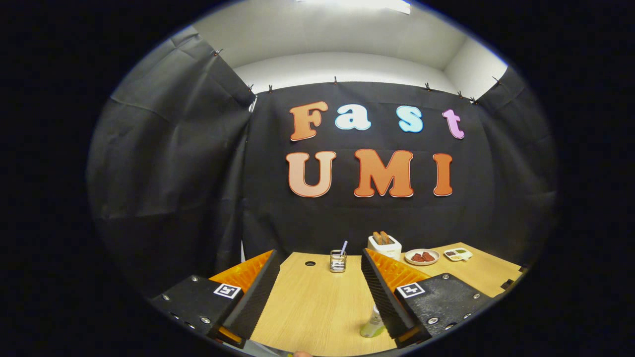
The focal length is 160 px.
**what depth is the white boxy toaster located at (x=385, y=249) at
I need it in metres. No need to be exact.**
0.58 m

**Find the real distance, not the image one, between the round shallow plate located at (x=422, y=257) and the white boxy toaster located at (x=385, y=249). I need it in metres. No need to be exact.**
0.33 m

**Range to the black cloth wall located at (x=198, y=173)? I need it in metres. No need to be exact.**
0.63 m

